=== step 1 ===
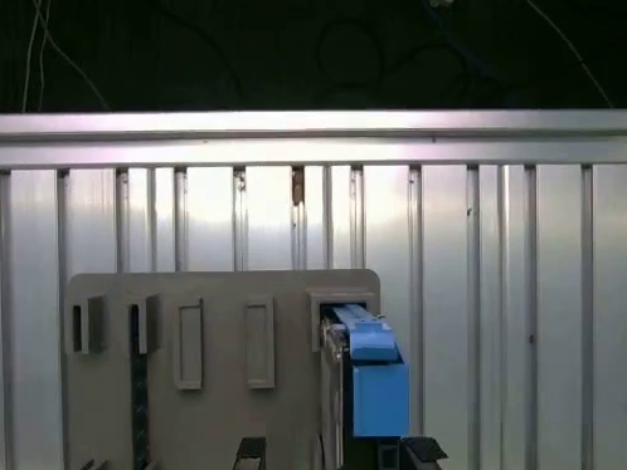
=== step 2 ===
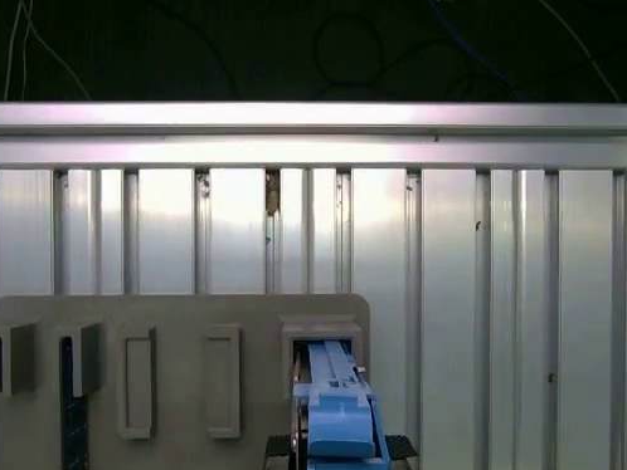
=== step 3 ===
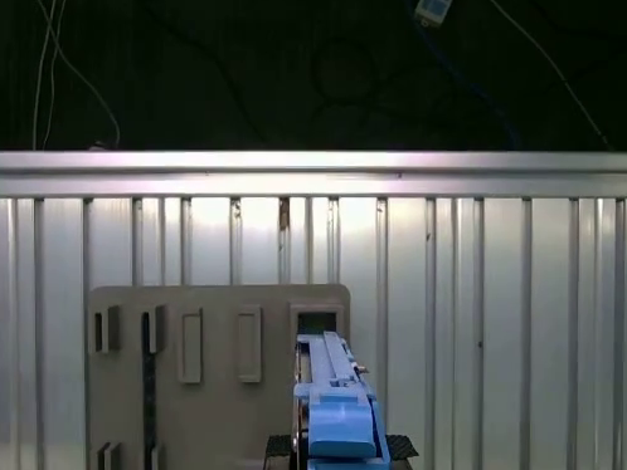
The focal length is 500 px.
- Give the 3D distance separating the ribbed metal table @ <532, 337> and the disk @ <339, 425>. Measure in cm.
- Roughly 33 cm in a straight line.
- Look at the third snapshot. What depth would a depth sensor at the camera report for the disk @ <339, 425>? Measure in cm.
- About 13 cm.
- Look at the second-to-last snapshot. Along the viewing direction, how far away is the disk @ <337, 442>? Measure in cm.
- Close to 12 cm.
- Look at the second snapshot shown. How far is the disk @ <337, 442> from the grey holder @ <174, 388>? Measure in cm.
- Straight line: 17 cm.
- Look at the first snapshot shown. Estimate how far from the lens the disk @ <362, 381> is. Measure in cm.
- 18 cm or so.
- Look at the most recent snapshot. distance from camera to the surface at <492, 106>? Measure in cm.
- The camera is 126 cm from the surface at <492, 106>.
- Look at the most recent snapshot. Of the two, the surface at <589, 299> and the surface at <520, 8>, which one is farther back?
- The surface at <520, 8> is further.
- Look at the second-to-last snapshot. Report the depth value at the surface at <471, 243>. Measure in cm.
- Maybe 29 cm.
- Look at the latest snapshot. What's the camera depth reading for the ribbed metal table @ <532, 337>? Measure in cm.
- Approximately 41 cm.
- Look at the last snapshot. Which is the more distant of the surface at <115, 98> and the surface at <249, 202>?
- The surface at <115, 98>, by depth.
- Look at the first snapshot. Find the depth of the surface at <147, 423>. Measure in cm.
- 32 cm or so.
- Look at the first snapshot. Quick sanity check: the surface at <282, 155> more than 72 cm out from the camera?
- No.
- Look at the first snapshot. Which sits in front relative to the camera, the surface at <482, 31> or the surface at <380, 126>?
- That would be the surface at <380, 126>.
